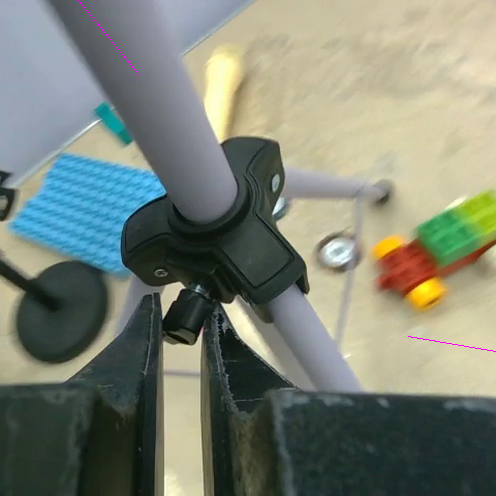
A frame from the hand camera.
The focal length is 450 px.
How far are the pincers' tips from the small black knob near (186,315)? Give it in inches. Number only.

1.1

